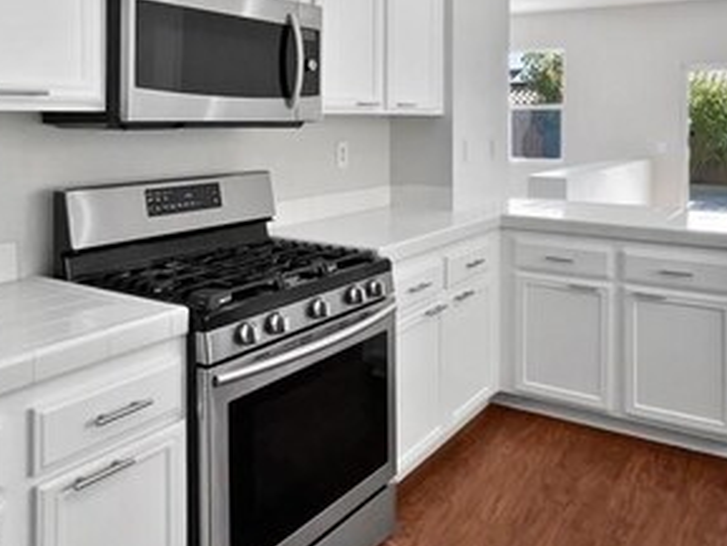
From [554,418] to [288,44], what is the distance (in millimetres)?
2060

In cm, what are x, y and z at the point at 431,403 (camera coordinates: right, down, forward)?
(28, 48, 286)

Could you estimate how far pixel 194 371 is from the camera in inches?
71.5

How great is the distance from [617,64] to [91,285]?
719cm

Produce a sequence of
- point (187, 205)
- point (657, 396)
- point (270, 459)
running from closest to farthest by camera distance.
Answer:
point (270, 459), point (187, 205), point (657, 396)

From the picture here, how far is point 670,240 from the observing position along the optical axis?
9.19 ft

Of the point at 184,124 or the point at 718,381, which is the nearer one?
the point at 184,124

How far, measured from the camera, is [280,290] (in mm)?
1973

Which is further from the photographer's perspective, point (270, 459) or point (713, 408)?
point (713, 408)

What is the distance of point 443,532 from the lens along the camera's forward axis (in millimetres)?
2579

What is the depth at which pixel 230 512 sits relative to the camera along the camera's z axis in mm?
1928

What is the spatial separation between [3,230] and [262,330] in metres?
0.78

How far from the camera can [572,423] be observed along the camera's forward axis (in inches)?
130

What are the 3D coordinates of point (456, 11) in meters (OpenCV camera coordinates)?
(0.46, -1.28, 3.32)

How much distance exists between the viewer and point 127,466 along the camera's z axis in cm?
172

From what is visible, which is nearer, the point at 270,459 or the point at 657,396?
the point at 270,459

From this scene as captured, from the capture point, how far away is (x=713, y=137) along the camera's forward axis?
7.28m

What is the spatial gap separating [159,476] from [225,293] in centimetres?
44

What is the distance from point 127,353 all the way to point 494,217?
1910 millimetres

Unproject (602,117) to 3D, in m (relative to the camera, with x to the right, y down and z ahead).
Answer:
(2.80, -1.82, 7.96)

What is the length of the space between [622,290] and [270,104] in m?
1.64

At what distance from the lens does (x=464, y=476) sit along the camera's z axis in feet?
9.63

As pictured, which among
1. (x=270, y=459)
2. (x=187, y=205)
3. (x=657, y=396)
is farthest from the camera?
(x=657, y=396)
